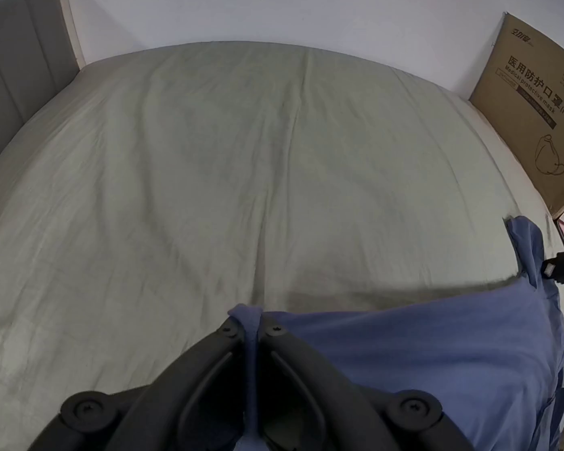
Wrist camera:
Q1. How far away does point (339, 235) sit from the point where this was shot (meters)? Tell me briefly.
A1. Somewhere near 0.205 m.

Q2. Tell me how far into the scene point (266, 333) sits, measured from the camera. (Unit: meters) Tell me briefly.
A2. The camera is 0.088 m from point (266, 333).

Q3. Estimate how far from the lens point (261, 331) is. (Unit: meters) Tell me briefly.
A3. Roughly 0.090 m from the viewpoint.

